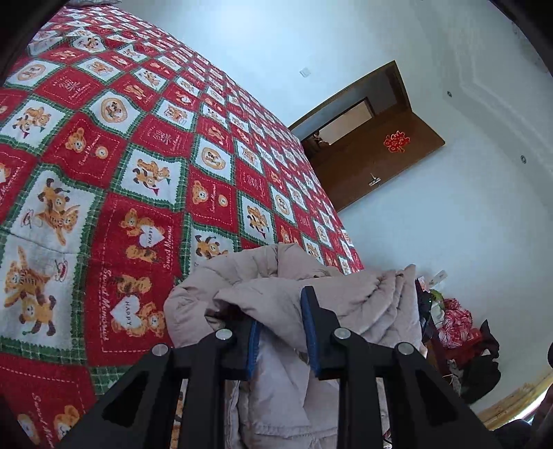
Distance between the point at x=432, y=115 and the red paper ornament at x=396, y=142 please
0.67 meters

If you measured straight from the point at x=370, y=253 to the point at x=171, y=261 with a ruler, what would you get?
2.32 meters

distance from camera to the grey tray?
No grey tray in view, so I can't say.

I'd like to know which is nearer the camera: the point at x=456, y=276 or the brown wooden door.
the point at x=456, y=276

